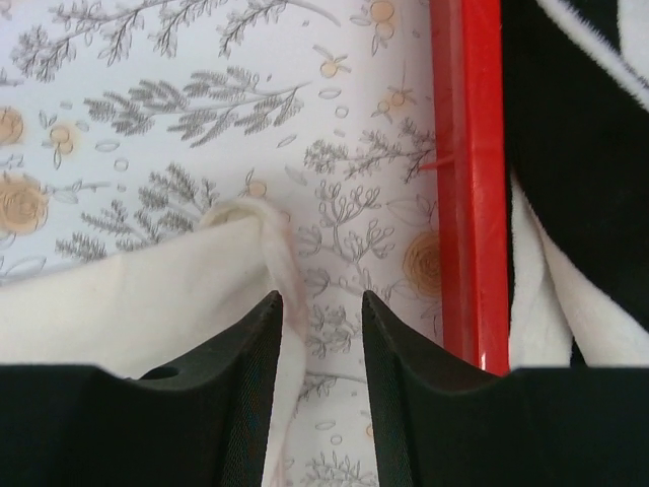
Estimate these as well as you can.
> how far ahead of the gripper tips is the cream cloth seen at x=125, y=314 along its axis
Tell me briefly.
The cream cloth seen at x=125, y=314 is 21 mm ahead.
> Left/right offset of the cream cloth seen at x=125, y=314 with respect to the end effector? Tell me briefly.
99 mm left, roughly.
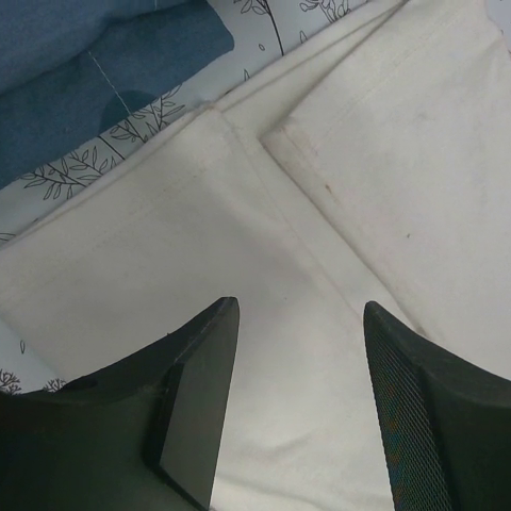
> how far ahead of the gripper tips is the blue cloth seen at x=145, y=55 along its axis
Tell me briefly.
The blue cloth seen at x=145, y=55 is 69 mm ahead.
> Left/right offset of the blue cloth seen at x=145, y=55 with respect to the end effector? Tell me briefly.
55 mm left, roughly.
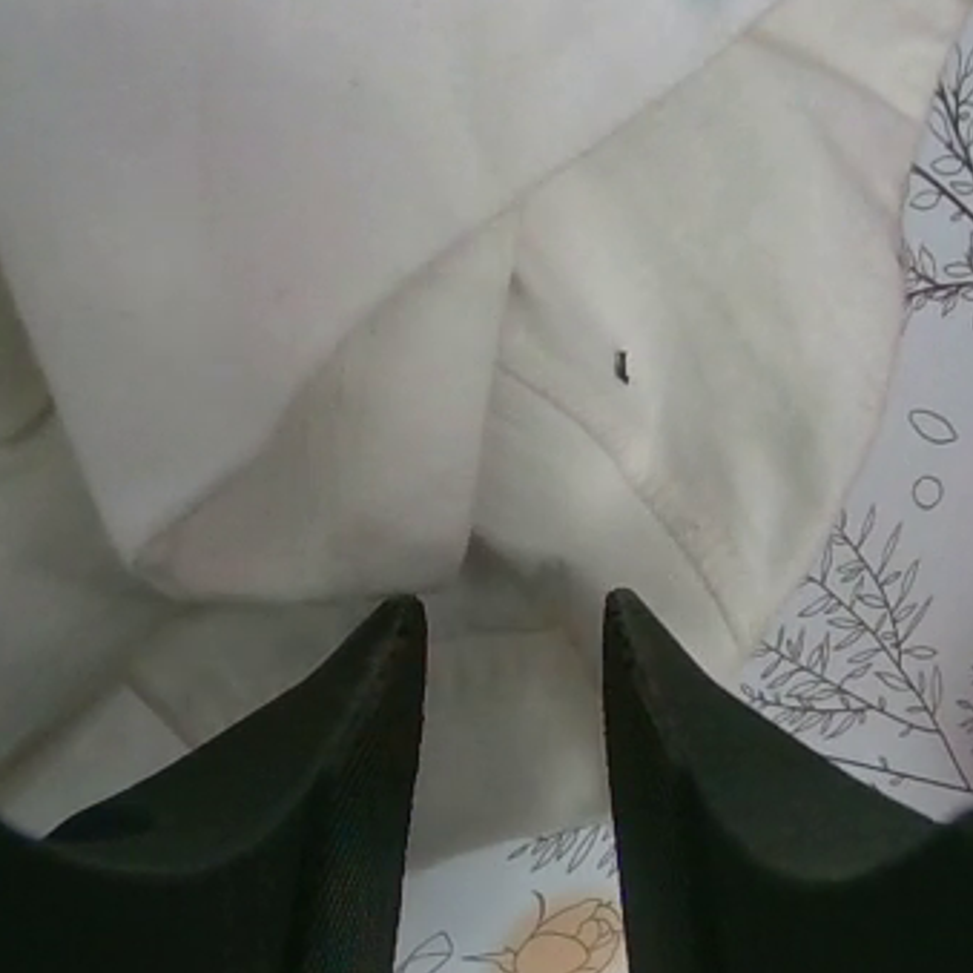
> how far ahead of the gripper tips is the cloth seen at x=420, y=139 along its axis
Tell me briefly.
The cloth seen at x=420, y=139 is 17 mm ahead.
> Left/right offset of the cloth seen at x=420, y=139 with respect to the end effector? Tell me briefly.
9 mm left, roughly.
